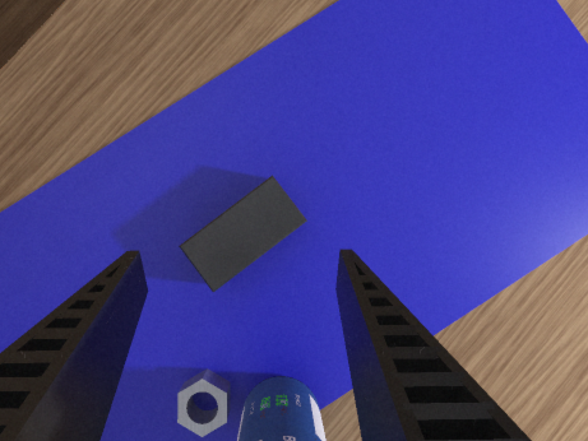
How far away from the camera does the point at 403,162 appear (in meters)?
0.270

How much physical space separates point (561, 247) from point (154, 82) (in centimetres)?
31.6

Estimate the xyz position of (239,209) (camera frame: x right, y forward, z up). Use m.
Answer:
(-0.036, 0.239, 0.007)

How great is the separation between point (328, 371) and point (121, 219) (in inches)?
7.15

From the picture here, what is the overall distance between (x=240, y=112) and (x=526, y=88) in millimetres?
209

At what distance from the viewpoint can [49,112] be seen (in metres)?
0.262

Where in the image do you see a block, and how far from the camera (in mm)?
[242, 233], 239 mm

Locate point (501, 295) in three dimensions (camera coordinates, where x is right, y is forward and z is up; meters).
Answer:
(0.147, 0.275, -0.052)

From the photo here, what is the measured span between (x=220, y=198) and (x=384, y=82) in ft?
0.482

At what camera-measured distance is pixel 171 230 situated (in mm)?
265

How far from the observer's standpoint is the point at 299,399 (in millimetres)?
236

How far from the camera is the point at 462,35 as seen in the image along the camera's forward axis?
0.271 meters

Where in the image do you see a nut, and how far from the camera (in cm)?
(197, 414), 25.8 cm

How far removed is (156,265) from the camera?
10.41 inches

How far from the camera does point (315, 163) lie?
0.268 metres

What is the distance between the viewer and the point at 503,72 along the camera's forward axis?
0.273m
